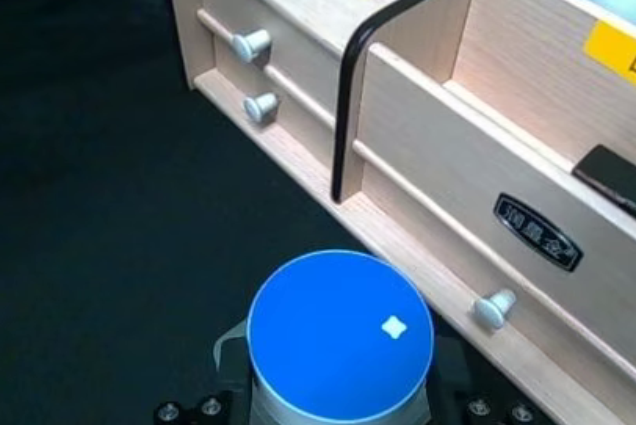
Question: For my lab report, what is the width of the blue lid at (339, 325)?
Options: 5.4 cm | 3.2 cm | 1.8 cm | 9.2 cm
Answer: 5.4 cm

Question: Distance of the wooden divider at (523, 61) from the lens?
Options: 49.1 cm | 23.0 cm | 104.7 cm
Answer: 23.0 cm

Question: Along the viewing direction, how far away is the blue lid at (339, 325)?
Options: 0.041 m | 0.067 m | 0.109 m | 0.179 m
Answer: 0.179 m

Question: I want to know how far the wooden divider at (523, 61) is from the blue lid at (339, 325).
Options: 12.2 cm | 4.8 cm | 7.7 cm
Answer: 12.2 cm

